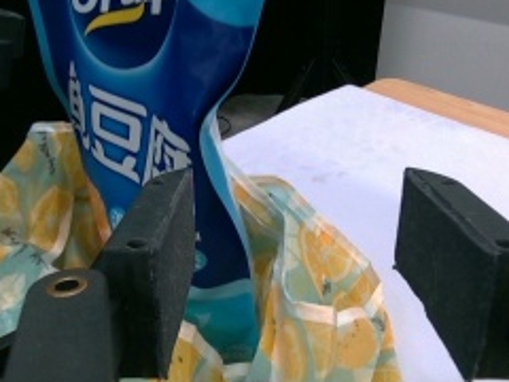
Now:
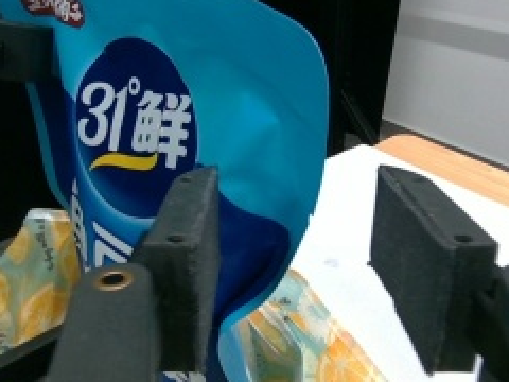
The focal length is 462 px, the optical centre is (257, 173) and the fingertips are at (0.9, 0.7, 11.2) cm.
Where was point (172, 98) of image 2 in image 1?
out of view
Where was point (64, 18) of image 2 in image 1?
out of view
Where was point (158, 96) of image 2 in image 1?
out of view
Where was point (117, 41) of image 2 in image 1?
out of view
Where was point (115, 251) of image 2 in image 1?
[111, 108]
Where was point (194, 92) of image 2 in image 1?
out of view
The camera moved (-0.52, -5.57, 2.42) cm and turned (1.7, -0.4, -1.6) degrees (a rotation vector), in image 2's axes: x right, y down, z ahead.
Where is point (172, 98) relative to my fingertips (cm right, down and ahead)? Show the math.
Match in image 1: out of view, so can't triangulate
Depth ≈ 16.2 cm
Right of the camera = (x − centre x) × depth / focal length = (172 − 257) × 16.2 / 462 = -3.0 cm
Down from the camera = (y − centre y) × depth / focal length = (98 − 173) × 16.2 / 462 = -2.6 cm
Offset = (right, down, depth) − fingertips = (-3.0, -2.6, 16.2) − (0.9, 0.7, 11.2) = (-3.9, -3.3, 5.0) cm
Between the fingers? no
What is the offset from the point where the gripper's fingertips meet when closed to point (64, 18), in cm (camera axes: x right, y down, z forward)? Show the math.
Match in image 1: out of view, so can't triangulate
Depth ≈ 17.9 cm
Right of the camera = (x − centre x) × depth / focal length = (64 − 257) × 17.9 / 462 = -7.5 cm
Down from the camera = (y − centre y) × depth / focal length = (18 − 173) × 17.9 / 462 = -6.0 cm
Offset = (right, down, depth) − fingertips = (-7.5, -6.0, 17.9) − (0.9, 0.7, 11.2) = (-8.4, -6.7, 6.7) cm
Between the fingers? no
